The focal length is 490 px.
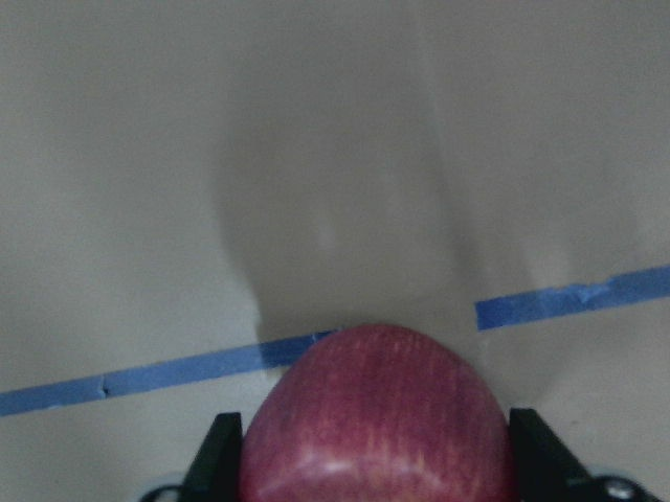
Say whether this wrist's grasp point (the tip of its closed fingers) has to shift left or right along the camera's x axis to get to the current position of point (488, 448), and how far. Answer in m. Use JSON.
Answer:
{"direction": "right", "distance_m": 0.025}

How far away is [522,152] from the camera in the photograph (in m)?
0.130

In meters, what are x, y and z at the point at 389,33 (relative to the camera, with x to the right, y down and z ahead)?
(0.013, -0.056, 0.125)

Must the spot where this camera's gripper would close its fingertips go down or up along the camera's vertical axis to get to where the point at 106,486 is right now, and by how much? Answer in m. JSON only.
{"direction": "down", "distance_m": 0.035}

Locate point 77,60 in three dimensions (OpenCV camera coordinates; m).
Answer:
(-0.073, -0.054, 0.136)

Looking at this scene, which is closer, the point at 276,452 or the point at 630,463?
the point at 276,452

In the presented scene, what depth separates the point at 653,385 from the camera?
0.148 meters

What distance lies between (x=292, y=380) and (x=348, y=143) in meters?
0.067

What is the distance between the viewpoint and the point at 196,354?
0.165 meters

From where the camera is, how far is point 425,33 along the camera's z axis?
0.124 m

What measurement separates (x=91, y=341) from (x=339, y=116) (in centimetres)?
11.5

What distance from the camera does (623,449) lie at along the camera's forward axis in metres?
0.157

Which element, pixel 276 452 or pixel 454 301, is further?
pixel 454 301

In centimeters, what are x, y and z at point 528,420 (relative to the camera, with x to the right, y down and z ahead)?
(5.4, 4.8, 13.7)

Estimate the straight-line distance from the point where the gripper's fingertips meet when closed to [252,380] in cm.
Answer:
4.3

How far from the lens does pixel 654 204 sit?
5.15 inches

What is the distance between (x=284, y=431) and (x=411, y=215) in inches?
2.65

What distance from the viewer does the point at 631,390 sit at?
150 mm

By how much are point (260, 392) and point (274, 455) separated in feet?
0.169

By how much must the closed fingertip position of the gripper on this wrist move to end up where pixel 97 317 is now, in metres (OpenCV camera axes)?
(-0.093, -0.035, 0.004)

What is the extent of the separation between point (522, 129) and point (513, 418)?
8.1 cm

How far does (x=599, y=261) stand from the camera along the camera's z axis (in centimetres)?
13.8

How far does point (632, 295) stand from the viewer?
0.140 metres

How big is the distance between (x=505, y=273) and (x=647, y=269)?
39 millimetres

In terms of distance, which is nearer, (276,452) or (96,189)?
(276,452)
